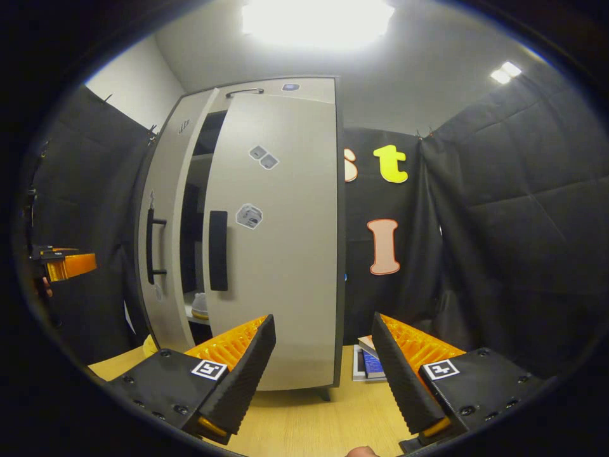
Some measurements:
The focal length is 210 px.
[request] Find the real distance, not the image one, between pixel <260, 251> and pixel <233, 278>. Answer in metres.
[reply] 0.067
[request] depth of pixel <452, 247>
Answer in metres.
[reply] 0.841
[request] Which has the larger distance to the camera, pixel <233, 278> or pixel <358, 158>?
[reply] pixel <358, 158>
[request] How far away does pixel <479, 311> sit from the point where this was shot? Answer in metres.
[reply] 0.586
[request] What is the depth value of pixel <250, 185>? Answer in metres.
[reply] 0.322
